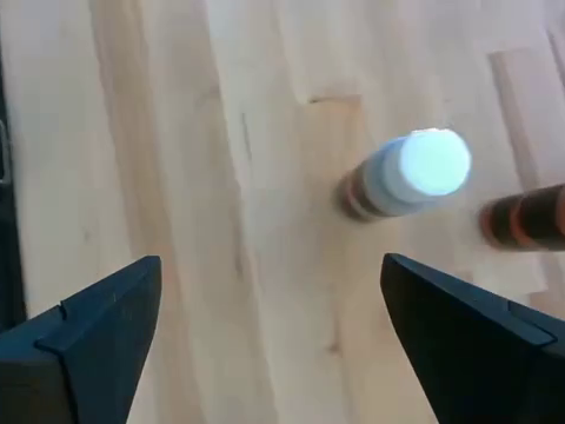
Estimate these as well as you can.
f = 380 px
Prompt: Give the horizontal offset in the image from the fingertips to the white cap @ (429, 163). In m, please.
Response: right by 0.058 m

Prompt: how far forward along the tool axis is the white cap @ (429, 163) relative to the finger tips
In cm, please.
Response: 4.3 cm

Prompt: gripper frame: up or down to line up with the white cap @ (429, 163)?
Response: up

